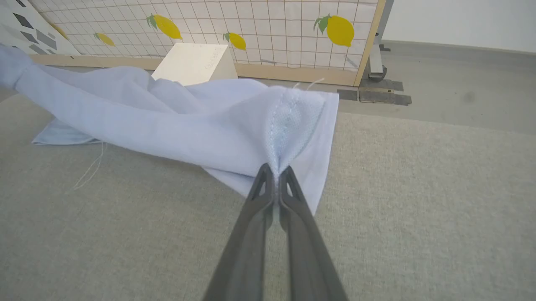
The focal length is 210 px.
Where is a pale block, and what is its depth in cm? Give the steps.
Pixel: (196, 63)
Edges: (159, 64), (233, 64)
Span in pixels = 233 - 159 = 74 px
Actual span ≈ 25.3 cm
Distance = focal length * actual span / span in pixels = 210 * 25.3 / 74 = 71.8 cm
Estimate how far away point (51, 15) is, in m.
0.753
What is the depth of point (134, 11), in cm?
67.2
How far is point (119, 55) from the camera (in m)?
0.871
